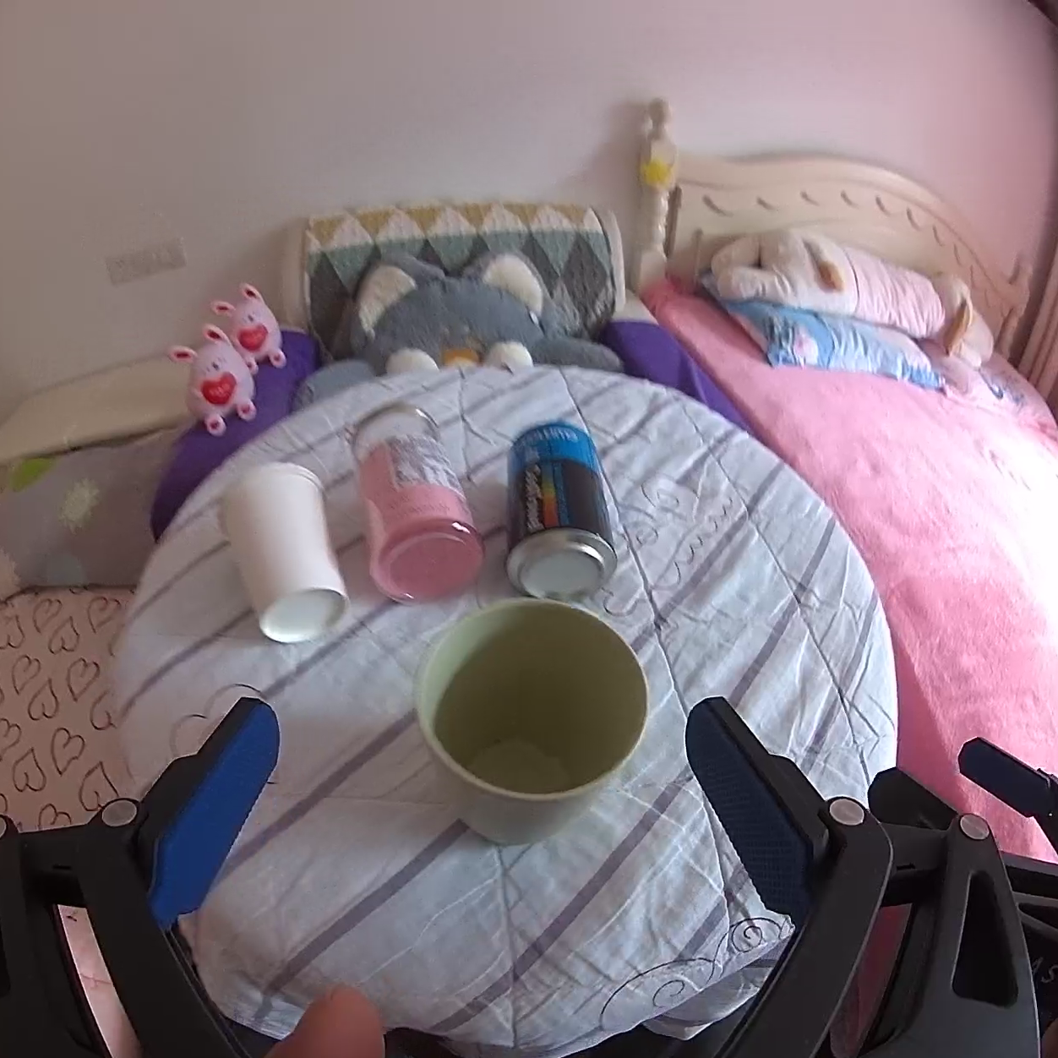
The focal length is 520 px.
Suppose the white paper cup at (271, 516) is to be moved into the green cup at (530, 695)'s column of the photo. Is the needed shift toward the right?
A. no
B. yes
B.
If the image is cropped to the columns between its right edge and the white paper cup at (271, 516)'s center, is the green cup at (530, 695)'s center inside the crop?
A. yes
B. no
A.
Suppose the image is mirrored across its horizontal midline. Is the striped cloth at (741, 592) then left or right of centre?
A. right
B. left
A.
